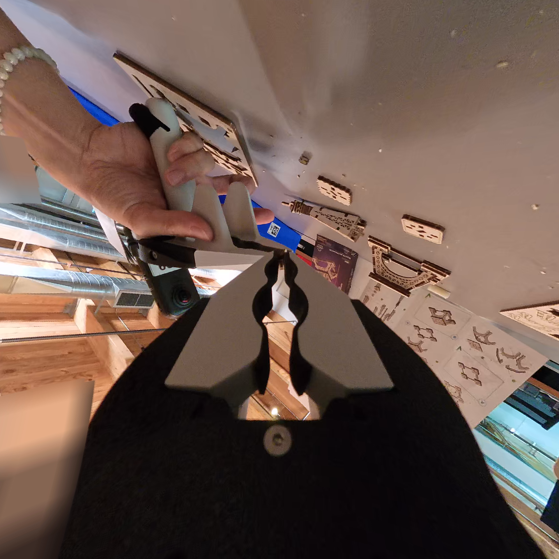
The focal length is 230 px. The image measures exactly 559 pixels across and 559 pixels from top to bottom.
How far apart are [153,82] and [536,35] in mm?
199

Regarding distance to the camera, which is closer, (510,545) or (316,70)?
(510,545)

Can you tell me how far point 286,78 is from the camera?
90 mm

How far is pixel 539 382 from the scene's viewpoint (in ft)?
4.095

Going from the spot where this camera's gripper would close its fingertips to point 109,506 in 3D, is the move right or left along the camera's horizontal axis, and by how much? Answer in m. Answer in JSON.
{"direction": "left", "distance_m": 0.030}

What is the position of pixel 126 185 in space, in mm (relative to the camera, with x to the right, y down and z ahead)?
(-117, -72, 179)

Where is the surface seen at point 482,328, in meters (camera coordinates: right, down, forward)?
(0.311, 0.076, 0.359)

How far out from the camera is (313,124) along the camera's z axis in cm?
11.1

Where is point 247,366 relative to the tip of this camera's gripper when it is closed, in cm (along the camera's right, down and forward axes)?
(-0.9, 4.0, -8.4)

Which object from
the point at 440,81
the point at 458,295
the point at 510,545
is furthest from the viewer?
the point at 458,295

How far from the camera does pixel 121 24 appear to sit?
0.118 metres

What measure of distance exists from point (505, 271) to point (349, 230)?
110 mm

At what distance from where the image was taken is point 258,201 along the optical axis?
501 mm

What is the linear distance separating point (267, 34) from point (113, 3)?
88 mm

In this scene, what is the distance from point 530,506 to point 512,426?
5.744 ft

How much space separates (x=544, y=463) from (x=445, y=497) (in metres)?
7.253

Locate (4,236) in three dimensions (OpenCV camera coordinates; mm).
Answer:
(-4870, -755, 4149)

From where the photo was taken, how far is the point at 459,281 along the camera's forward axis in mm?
234

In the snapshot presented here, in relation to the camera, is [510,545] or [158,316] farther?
[158,316]

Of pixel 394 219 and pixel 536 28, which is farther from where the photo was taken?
pixel 394 219

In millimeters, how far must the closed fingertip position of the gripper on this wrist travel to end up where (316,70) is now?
93

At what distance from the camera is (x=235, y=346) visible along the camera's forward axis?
0.076 meters

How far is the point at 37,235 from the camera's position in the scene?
14.690 feet

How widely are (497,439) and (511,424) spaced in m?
0.572

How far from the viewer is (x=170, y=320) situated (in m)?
4.547

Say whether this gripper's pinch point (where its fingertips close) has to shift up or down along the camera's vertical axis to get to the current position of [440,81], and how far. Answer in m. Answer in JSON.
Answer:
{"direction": "up", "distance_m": 0.037}

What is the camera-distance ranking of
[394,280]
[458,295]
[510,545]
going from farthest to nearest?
[458,295] → [394,280] → [510,545]
